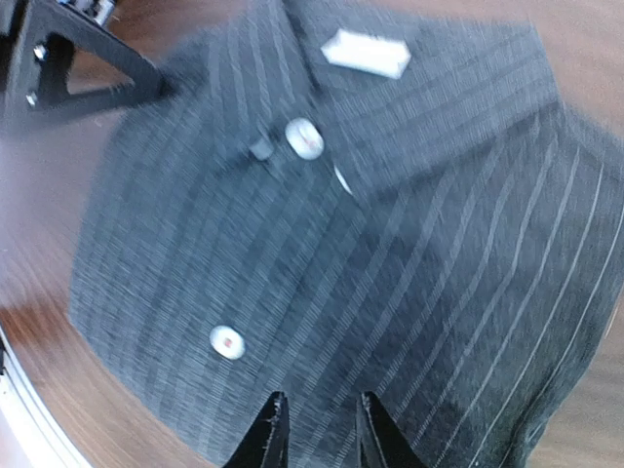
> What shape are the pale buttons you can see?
Round
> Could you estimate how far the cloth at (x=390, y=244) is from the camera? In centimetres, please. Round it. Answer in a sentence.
The range from the camera to the cloth at (x=390, y=244) is 12 cm.
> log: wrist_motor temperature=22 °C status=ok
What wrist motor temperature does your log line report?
The log line reports a wrist motor temperature of 22 °C.
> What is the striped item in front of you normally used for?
Wearing as clothing
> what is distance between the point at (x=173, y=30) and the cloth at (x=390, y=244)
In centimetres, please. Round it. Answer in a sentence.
The straight-line distance between the point at (x=173, y=30) and the cloth at (x=390, y=244) is 25 cm.
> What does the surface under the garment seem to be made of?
Wood
